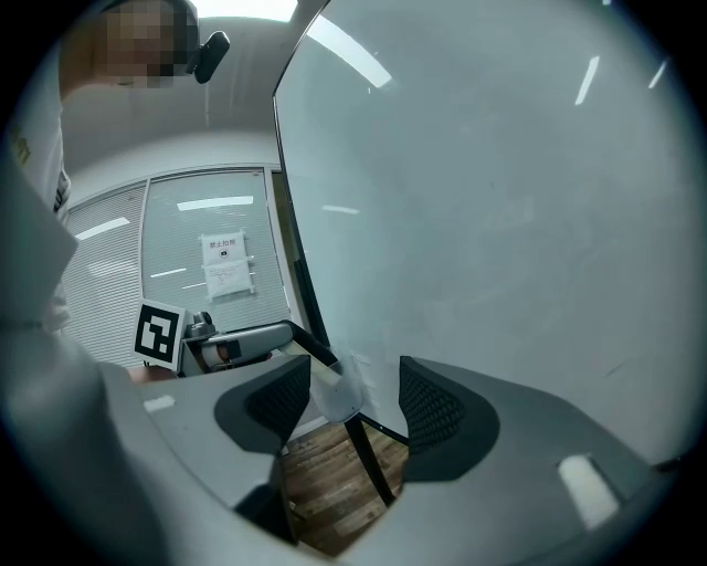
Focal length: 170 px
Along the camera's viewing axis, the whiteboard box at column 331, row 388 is 8.1 in out.
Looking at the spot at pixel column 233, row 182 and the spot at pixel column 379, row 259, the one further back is the spot at pixel column 233, row 182.
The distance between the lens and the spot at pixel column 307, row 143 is 8.9 in.
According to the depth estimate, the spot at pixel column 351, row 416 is 8.1 in from the camera.
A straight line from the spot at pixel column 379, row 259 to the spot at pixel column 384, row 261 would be 0.3 in long.
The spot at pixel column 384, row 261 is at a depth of 6.4 in.
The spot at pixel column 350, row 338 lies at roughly 9.2 in from the camera.
